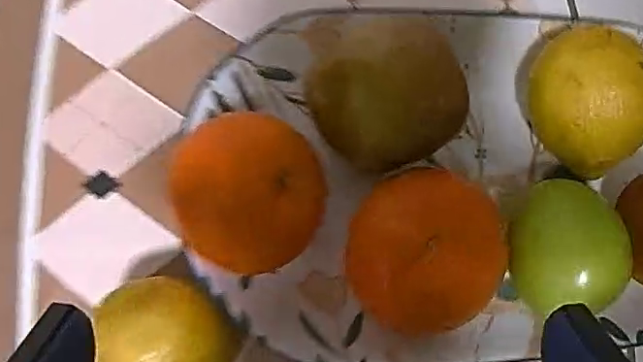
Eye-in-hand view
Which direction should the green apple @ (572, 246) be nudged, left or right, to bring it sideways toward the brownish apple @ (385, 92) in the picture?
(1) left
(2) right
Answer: (1) left
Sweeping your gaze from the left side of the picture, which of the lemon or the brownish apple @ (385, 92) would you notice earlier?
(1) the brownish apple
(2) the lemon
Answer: (1) the brownish apple
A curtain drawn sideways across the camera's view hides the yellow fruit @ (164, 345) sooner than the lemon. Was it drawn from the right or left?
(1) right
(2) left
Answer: (2) left
